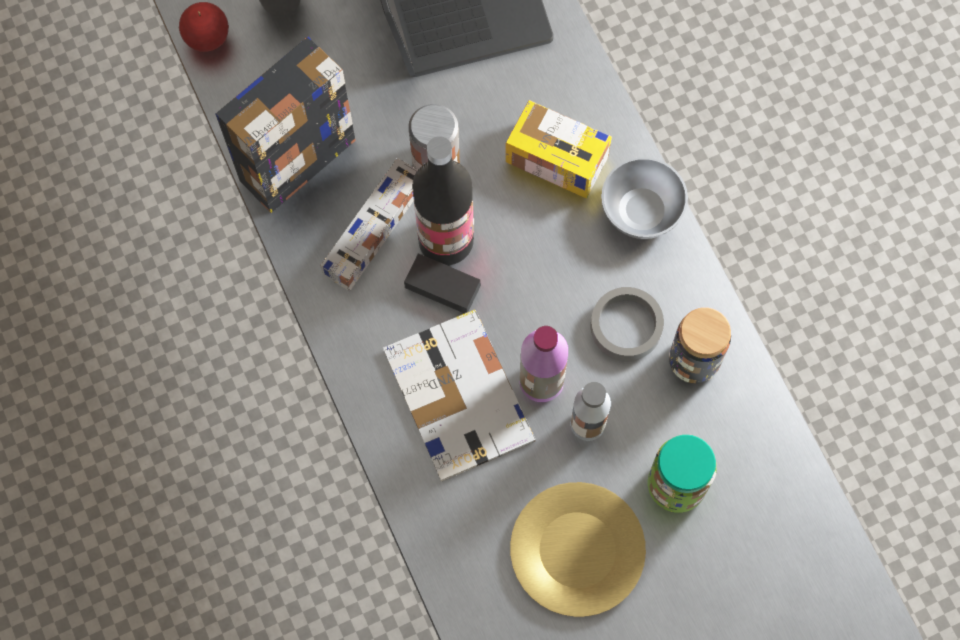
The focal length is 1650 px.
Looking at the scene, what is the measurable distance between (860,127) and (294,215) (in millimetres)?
1420

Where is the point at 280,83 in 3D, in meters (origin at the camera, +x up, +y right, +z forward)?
(0.301, -0.254, 2.102)

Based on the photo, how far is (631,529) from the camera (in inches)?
83.54

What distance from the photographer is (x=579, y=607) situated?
6.858 ft

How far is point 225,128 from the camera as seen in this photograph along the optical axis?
2.105 meters

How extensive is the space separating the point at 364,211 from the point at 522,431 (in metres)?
0.369

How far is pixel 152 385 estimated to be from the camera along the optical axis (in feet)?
10.156

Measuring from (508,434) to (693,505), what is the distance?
0.842ft

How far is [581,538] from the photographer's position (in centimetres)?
212.7

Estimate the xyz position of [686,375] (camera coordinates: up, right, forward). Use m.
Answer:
(-0.073, 0.271, 2.169)

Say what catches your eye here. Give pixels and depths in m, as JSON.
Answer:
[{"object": "plate", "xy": [578, 549], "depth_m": 2.123}, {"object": "box", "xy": [288, 124], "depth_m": 2.109}]

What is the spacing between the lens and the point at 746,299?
3.141m

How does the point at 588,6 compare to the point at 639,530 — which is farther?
the point at 588,6

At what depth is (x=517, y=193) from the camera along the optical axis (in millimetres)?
2286

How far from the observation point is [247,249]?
3181 mm

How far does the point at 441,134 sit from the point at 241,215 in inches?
43.42

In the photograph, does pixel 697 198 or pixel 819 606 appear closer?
pixel 819 606
